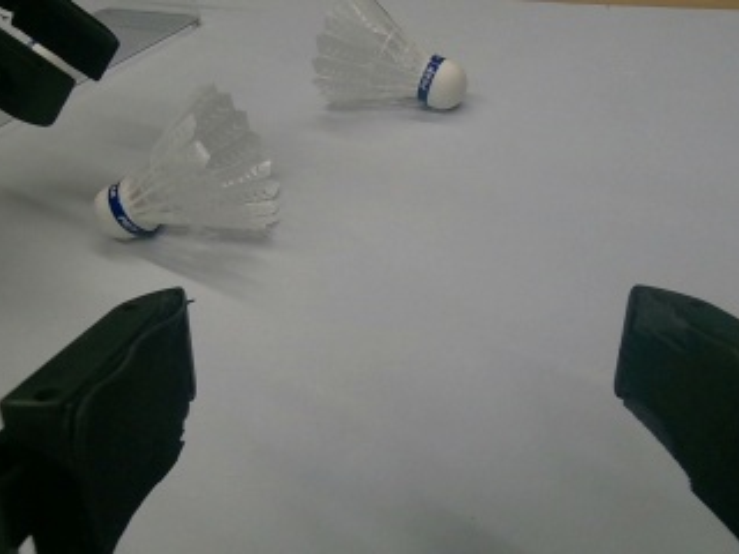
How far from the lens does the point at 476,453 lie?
14.4cm

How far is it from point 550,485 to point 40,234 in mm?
253

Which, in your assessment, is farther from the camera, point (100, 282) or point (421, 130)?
point (421, 130)

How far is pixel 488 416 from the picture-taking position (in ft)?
0.499

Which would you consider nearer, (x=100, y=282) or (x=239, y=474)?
(x=239, y=474)

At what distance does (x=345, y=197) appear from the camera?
23.9 centimetres

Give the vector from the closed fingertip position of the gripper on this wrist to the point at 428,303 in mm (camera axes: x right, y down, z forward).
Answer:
(15, 3, 74)

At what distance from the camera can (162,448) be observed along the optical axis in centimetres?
7.6

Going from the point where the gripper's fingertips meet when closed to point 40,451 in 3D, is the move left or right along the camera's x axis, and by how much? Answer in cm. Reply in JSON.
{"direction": "left", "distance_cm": 4.5}

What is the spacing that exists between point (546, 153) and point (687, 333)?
0.600 ft

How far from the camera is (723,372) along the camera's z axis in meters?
0.073

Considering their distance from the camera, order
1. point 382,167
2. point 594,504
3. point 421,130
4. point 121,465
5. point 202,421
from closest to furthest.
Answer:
point 121,465 → point 594,504 → point 202,421 → point 382,167 → point 421,130

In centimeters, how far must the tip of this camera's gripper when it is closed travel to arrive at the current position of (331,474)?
6.3

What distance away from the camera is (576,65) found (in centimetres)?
30.6

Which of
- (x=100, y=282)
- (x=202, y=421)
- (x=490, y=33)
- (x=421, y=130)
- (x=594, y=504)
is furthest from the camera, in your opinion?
(x=490, y=33)

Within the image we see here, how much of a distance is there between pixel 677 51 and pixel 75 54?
0.334 meters

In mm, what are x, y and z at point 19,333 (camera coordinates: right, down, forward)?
(-142, 23, 200)

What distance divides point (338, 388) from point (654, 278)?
12.1cm

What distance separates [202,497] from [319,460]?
35 millimetres

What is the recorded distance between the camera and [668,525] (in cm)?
12.6

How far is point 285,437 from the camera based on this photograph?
0.507 feet

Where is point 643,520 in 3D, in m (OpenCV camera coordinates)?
(0.069, 0.062, 0.127)

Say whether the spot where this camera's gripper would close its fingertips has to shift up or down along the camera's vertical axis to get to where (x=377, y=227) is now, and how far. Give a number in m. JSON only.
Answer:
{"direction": "up", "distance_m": 0.028}

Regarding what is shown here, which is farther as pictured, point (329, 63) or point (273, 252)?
point (329, 63)

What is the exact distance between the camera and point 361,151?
0.872ft

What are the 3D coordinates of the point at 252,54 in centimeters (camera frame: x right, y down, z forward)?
(-9.0, -17.1, 38.3)

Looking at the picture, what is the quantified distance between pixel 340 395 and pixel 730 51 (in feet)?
1.026
